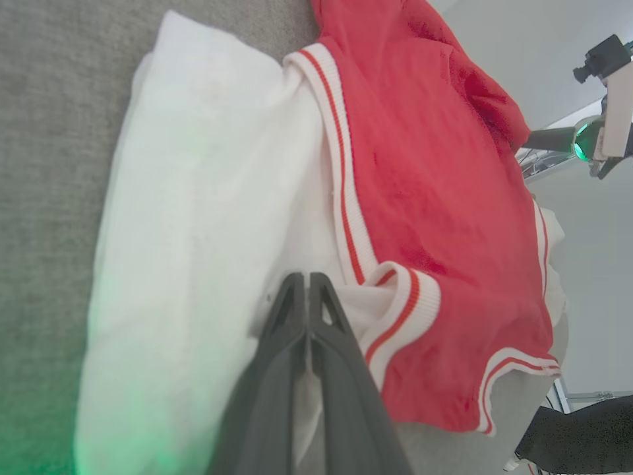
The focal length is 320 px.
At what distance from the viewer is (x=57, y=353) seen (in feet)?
0.231

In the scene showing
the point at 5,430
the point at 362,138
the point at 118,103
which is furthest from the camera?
the point at 362,138

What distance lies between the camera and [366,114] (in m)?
0.148

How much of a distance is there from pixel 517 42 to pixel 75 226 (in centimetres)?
94.4

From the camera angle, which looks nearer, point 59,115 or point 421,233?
point 59,115

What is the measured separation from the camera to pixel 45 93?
0.247 ft

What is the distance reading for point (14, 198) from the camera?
68mm

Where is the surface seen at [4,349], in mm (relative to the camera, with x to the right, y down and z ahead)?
(-64, 23, 64)

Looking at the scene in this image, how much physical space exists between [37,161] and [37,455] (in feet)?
0.215

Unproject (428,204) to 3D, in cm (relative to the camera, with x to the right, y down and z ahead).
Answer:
(5.5, -1.6, 15.9)

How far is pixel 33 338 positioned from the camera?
0.221ft

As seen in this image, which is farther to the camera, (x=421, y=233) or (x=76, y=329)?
(x=421, y=233)

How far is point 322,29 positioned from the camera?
0.508 ft

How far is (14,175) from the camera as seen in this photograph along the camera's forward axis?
69 millimetres

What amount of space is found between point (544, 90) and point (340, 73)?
106.6 cm

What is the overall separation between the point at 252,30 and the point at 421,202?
0.106m

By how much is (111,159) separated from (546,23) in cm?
93.5

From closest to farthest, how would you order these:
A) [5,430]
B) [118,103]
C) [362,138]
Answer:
[5,430] → [118,103] → [362,138]

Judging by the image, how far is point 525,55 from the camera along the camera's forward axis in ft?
2.536

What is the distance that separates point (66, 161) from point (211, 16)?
0.077 m

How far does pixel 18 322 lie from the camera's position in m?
0.066

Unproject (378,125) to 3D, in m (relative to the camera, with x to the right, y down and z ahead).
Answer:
(0.029, -0.053, 0.152)
